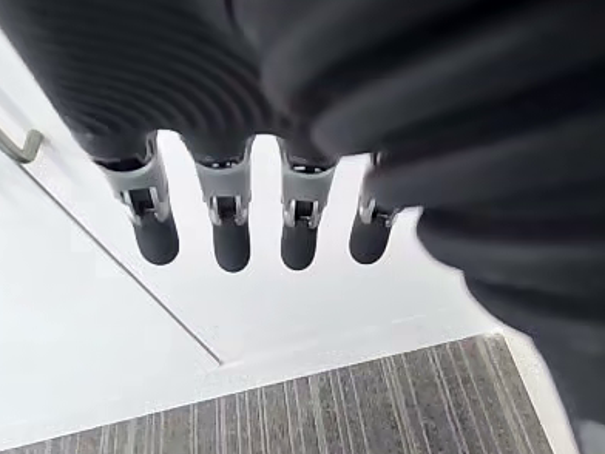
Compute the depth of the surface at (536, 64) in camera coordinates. about 58 millimeters
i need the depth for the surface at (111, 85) about 78 millimeters
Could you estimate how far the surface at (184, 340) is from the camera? about 551 millimeters
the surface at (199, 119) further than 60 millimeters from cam yes
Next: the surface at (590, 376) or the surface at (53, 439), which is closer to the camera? the surface at (590, 376)
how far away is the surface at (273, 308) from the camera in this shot about 517 millimeters
